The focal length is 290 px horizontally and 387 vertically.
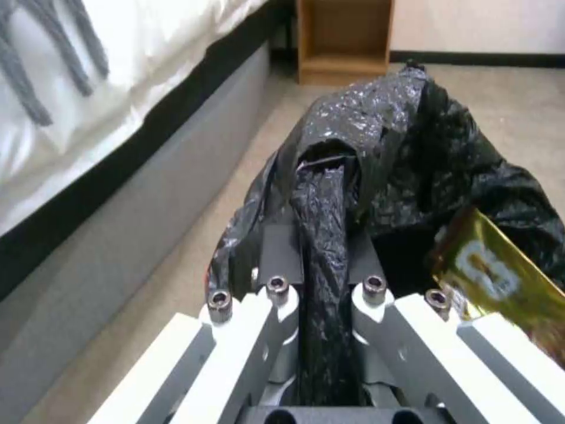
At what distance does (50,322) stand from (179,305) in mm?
207

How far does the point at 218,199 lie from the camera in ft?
2.700

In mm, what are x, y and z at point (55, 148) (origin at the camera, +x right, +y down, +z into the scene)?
(-279, -58, 353)

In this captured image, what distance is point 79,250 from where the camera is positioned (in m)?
0.480

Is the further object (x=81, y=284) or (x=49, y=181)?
(x=81, y=284)

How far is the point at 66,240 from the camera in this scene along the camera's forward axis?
0.455 metres

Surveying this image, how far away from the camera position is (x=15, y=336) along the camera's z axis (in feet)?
1.378

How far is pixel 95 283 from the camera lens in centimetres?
52.1

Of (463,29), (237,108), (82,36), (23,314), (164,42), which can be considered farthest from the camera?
(463,29)

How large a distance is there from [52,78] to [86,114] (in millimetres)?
48

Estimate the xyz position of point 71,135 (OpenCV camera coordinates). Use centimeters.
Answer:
(-26.7, -7.2, 36.4)

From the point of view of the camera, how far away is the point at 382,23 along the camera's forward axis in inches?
54.63

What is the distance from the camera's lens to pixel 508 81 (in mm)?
1268

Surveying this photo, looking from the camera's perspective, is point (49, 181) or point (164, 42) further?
point (164, 42)

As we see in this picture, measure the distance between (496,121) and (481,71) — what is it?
45.2cm

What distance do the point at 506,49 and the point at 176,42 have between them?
1.533 meters

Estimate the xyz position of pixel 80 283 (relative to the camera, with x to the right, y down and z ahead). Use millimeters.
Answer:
(-349, 93, 495)

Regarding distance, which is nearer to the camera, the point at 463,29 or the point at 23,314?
the point at 23,314

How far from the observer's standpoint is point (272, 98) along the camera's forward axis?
4.253 ft

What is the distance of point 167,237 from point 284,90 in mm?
863

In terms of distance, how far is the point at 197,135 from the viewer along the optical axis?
0.716m

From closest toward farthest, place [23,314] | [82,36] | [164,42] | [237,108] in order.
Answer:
1. [82,36]
2. [23,314]
3. [164,42]
4. [237,108]

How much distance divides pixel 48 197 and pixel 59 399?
0.279 metres
